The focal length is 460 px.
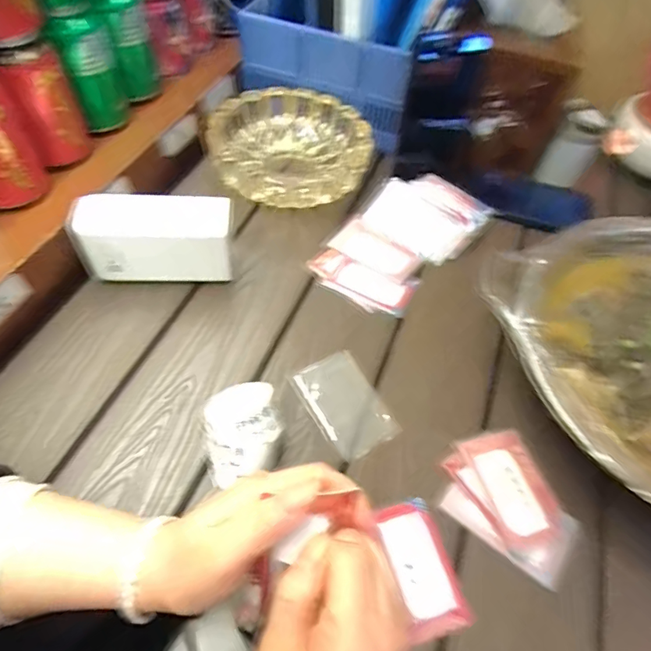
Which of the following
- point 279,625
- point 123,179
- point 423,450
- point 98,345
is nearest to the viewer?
point 279,625

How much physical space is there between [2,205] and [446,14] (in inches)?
18.94

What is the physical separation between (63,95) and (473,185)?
0.48 metres

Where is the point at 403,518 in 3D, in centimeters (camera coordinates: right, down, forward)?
(5.9, 14.6, 34.6)

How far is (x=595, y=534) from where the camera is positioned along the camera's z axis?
350 mm

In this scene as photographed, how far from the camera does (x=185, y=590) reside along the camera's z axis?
0.754 ft

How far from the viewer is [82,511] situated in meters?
0.28

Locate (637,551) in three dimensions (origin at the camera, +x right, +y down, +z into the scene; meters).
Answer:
(0.233, 0.169, 0.343)

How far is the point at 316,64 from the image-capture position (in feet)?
1.82

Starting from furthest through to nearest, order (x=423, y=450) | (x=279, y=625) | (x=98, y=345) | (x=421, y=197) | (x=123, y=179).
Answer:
1. (x=421, y=197)
2. (x=123, y=179)
3. (x=98, y=345)
4. (x=423, y=450)
5. (x=279, y=625)

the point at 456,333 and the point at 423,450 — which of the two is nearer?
the point at 423,450

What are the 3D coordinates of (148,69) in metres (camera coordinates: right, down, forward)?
(-0.206, -0.299, 0.534)

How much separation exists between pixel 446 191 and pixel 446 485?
1.145ft

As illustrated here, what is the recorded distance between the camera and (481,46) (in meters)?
0.48

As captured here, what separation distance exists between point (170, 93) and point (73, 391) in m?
0.38

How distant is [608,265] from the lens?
0.44 metres

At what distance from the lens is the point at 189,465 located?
36.1 cm

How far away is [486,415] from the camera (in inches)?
16.10

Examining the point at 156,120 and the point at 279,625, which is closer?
the point at 279,625

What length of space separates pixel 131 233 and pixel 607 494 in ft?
1.49

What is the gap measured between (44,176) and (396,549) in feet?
1.50

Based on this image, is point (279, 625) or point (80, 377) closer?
point (279, 625)

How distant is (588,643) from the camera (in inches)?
12.24
